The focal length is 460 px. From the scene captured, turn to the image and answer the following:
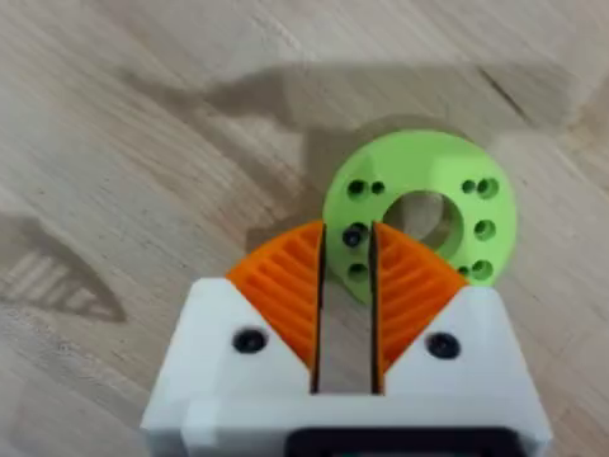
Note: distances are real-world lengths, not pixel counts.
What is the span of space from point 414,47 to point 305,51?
0.051m

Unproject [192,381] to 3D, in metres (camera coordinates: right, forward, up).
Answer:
(-0.027, 0.114, -0.037)

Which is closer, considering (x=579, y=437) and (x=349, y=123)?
(x=349, y=123)

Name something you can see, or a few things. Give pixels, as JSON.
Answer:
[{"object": "light-green ring disc", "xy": [434, 222]}]

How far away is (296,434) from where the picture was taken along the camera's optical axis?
10.0 centimetres

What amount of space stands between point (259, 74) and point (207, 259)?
9.1cm

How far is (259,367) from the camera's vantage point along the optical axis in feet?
0.381

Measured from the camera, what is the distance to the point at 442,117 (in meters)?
0.218

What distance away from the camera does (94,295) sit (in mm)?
234

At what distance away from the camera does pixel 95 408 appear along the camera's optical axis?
0.247 meters

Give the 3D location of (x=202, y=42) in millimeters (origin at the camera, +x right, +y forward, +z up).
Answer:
(-45, 210, 83)

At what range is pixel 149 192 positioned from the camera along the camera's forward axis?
0.733 ft

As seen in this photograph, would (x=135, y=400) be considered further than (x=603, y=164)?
Yes

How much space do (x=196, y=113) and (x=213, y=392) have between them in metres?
0.143

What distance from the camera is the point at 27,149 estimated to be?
0.219 meters

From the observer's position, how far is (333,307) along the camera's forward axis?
236 mm

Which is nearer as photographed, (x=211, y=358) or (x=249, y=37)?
(x=211, y=358)

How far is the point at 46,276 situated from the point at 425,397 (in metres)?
0.197
